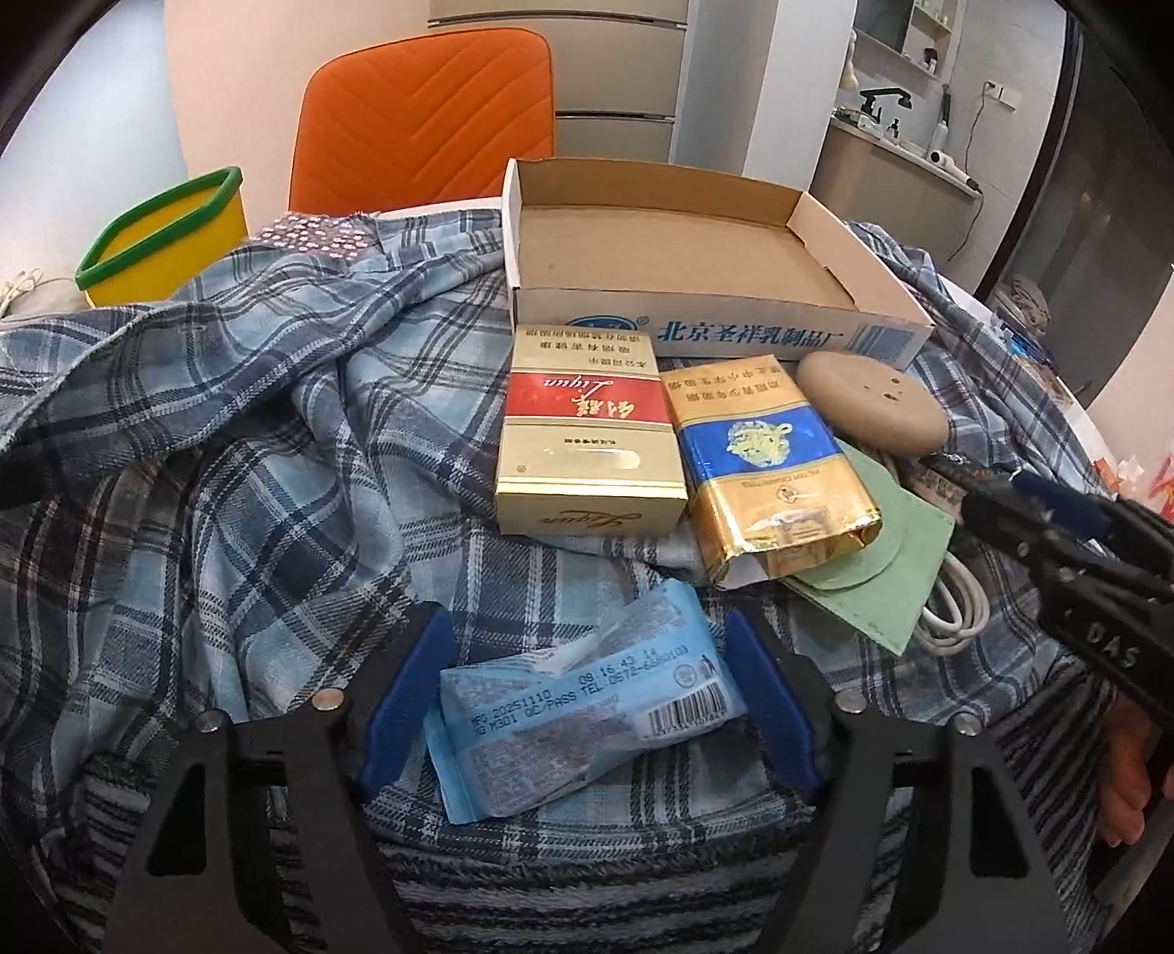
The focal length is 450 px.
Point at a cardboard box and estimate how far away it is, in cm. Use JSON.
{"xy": [588, 459], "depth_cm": 13.3}
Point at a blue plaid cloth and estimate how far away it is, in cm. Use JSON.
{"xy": [250, 465], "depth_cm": 13.6}
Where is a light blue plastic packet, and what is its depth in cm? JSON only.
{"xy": [519, 730], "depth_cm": 9.6}
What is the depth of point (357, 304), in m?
0.195
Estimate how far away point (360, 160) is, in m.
0.410
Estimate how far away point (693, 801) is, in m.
0.103
